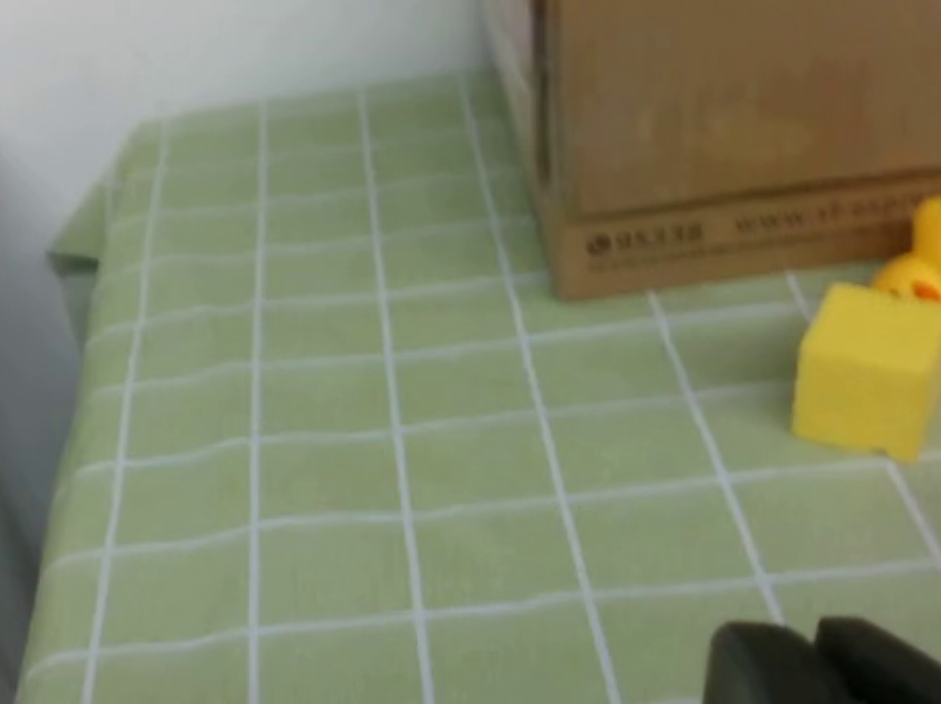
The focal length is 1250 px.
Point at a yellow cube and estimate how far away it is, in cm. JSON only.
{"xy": [875, 347], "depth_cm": 36.1}
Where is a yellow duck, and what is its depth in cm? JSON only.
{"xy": [939, 275], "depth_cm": 39.5}
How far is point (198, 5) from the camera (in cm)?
58.9
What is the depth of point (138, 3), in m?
0.589
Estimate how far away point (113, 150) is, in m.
0.637
